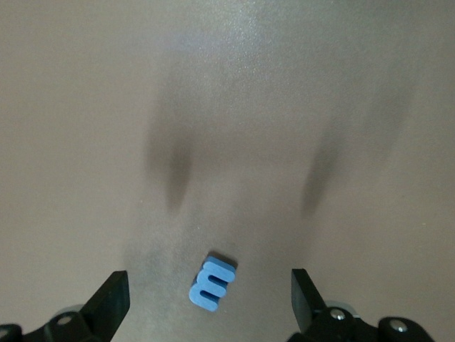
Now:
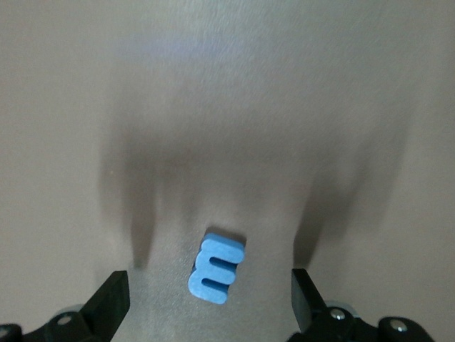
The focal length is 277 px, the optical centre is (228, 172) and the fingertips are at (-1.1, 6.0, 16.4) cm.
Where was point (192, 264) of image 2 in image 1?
[193, 278]
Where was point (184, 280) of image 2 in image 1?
[185, 289]
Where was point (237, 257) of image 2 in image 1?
[229, 277]
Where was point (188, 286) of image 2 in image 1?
[188, 294]
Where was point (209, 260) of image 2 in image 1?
[208, 277]
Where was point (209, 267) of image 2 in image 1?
[207, 283]
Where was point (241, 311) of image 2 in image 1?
[226, 318]
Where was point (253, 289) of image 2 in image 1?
[238, 302]
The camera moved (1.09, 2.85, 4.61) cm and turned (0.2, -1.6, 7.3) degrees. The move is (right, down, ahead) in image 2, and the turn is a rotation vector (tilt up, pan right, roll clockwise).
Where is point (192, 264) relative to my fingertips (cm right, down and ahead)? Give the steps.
Match in image 1: (193, 278)
Lens distortion: small
Corrected for the turn = (193, 278) rotated by (-0.2, 1.6, -7.3) degrees = (215, 282)
Parallax in x = 215 - 192 = 23 px
Pixels from centre = 215 - 228 = -13 px
Depth = (focal length × move right - pixels from centre × move ahead) / parallax = (277 × 1.09 - (-13) × 4.61) / 23 = (301.93 - (-59.93)) / 23 = 361.86 / 23 = 15.7 cm
Right of the camera = (x - centre x) × depth / focal length = (192 - 228) × 15.7 / 277 = -2.0 cm
Down from the camera = (y - centre y) × depth / focal length = (264 - 172) × 15.7 / 277 = 5.2 cm
Offset = (right, down, depth) - fingertips = (-2.0, 5.2, 15.7) - (-1.1, 6.0, 16.4) = (-0.9, -0.8, -0.7) cm
Between the fingers? yes
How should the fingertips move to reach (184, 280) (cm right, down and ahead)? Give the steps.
Match in image 1: (185, 289)
Lens distortion: small
Corrected for the turn = (185, 289) rotated by (-0.2, 1.6, -7.3) degrees = (208, 294)
Parallax in x = 208 - 184 = 24 px
Pixels from centre = 208 - 228 = -20 px
Depth = (focal length × move right - pixels from centre × move ahead) / parallax = (277 × 1.09 - (-20) × 4.61) / 24 = (301.93 - (-92.2)) / 24 = 394.13 / 24 = 16.4 cm
Right of the camera = (x - centre x) × depth / focal length = (184 - 228) × 16.4 / 277 = -2.6 cm
Down from the camera = (y - centre y) × depth / focal length = (280 - 172) × 16.4 / 277 = 6.4 cm
Offset = (right, down, depth) - fingertips = (-2.6, 6.4, 16.4) - (-1.1, 6.0, 16.4) = (-1.5, 0.4, 0.0) cm
Between the fingers? yes
